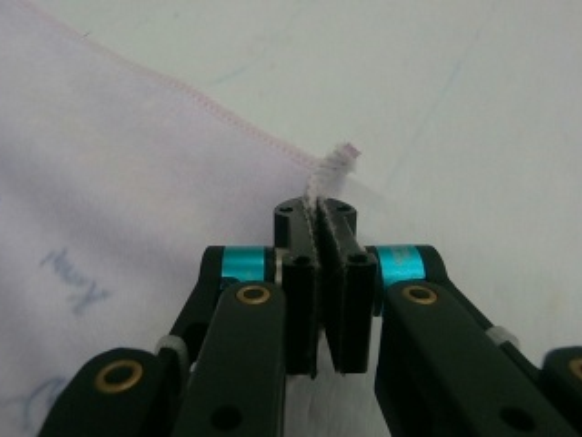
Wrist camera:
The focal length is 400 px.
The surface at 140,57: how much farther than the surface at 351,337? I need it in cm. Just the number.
8.3
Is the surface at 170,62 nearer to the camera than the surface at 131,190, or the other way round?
surface at 131,190
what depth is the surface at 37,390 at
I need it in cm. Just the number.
9.7
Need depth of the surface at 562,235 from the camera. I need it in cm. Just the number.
12.1
